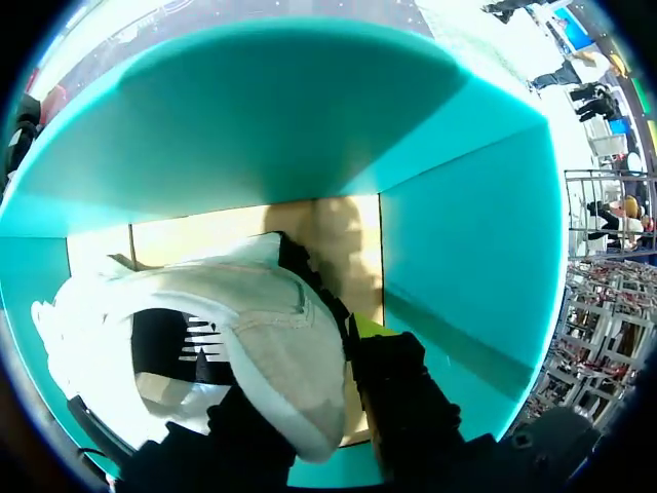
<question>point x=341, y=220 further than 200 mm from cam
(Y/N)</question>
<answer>N</answer>
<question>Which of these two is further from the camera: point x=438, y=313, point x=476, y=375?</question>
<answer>point x=438, y=313</answer>
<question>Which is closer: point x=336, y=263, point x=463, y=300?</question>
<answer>point x=463, y=300</answer>
